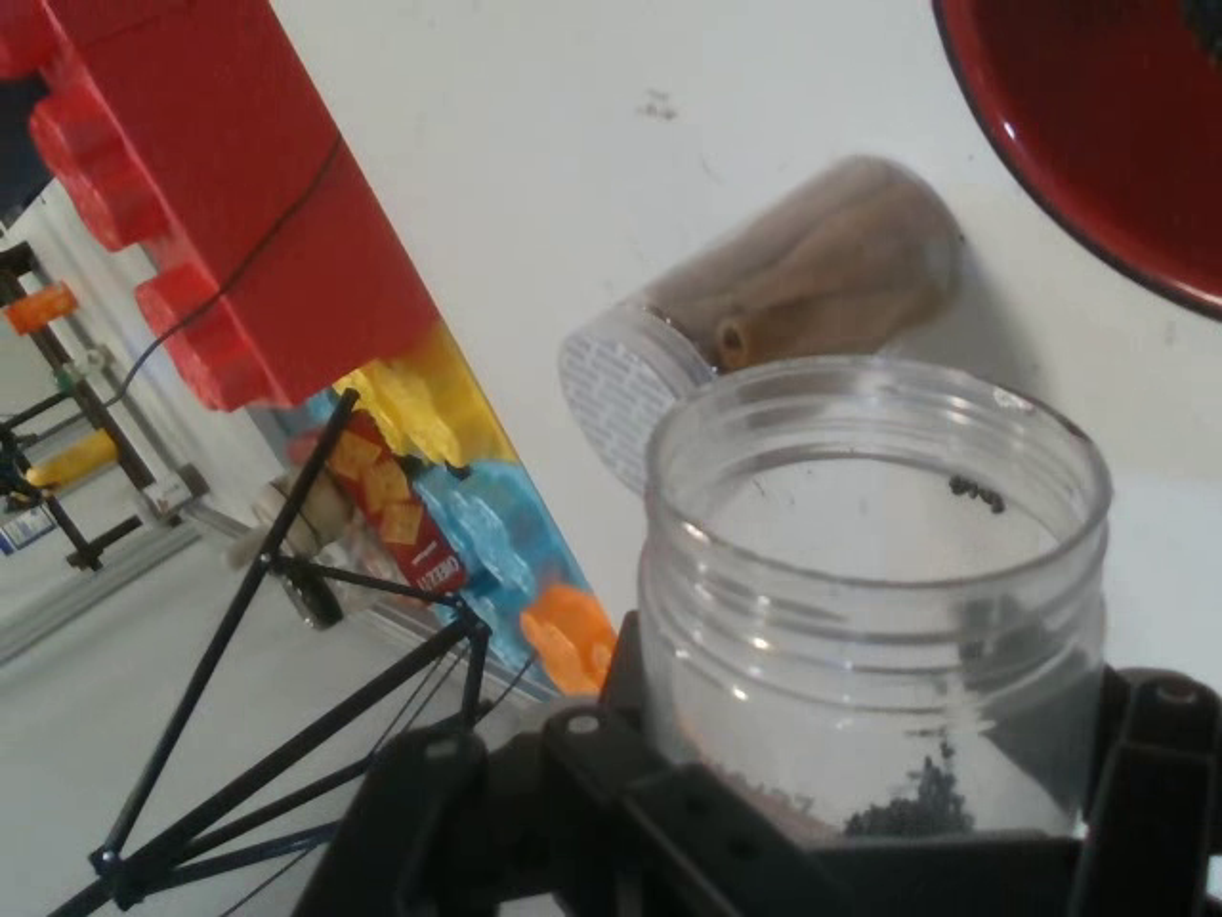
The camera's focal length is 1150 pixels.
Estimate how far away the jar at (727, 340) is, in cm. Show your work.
True size ≈ 13.0 cm
Edge pixels: (583, 431), (942, 206)
Size in the image = √((942 − 583)² + (431 − 206)²) = 424 px
Distance = focal length × true size / size in the image = 1150 × 13.0 / 424 = 35.3 cm
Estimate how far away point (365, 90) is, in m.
0.620
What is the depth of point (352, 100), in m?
0.638
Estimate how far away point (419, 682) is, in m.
1.465
